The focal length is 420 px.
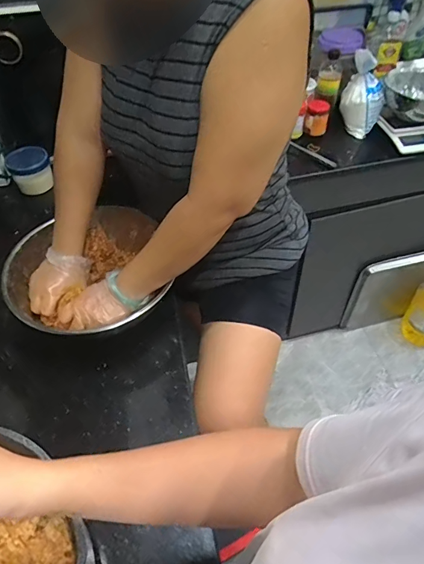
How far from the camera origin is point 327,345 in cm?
166.0

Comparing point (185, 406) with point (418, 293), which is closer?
point (185, 406)

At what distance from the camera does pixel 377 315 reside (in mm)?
1688

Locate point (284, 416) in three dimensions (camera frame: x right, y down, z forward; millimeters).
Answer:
(262, 486, 1518)

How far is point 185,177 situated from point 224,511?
45.1 cm

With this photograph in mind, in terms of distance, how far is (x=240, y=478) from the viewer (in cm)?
35.8

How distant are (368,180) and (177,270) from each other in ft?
2.719

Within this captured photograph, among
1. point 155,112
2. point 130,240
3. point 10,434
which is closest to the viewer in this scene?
point 10,434

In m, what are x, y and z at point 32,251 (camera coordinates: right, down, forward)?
(-0.343, -0.058, 0.802)

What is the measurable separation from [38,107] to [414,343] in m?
1.545

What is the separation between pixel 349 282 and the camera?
152.8 cm

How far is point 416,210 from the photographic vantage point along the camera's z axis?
4.076ft

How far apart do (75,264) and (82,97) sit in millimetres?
285

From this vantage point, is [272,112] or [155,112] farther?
[155,112]

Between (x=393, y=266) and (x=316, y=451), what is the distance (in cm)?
128.5

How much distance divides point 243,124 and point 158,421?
458 millimetres

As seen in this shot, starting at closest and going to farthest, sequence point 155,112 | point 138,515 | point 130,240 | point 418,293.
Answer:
point 138,515
point 155,112
point 130,240
point 418,293

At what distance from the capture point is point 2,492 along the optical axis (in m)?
0.313

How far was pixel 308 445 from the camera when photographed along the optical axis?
32.8cm

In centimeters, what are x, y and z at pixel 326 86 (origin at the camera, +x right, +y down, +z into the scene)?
(32.0, -54.6, 117.1)

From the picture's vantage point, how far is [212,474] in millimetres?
359

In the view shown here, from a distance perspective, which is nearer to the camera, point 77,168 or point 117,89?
point 117,89

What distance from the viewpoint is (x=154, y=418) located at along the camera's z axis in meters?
0.666
